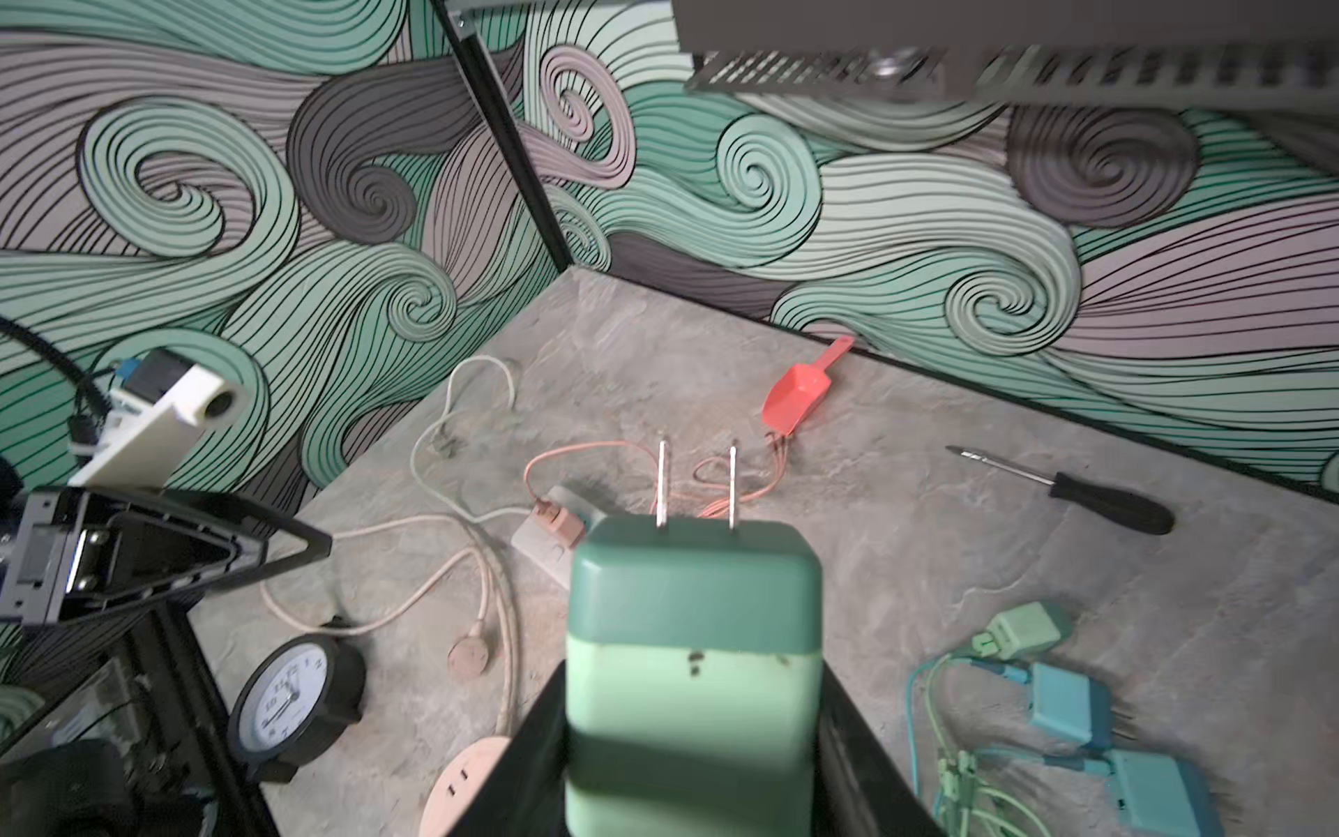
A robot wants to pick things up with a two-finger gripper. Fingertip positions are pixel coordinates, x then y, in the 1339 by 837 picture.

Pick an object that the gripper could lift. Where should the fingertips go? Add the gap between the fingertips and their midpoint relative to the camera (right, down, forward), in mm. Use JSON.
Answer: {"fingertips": [[769, 387], [819, 430]], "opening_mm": 88, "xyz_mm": [124, -4, 562]}

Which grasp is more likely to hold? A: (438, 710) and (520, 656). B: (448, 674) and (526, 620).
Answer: B

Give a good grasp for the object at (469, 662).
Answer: [[448, 674], [524, 614]]

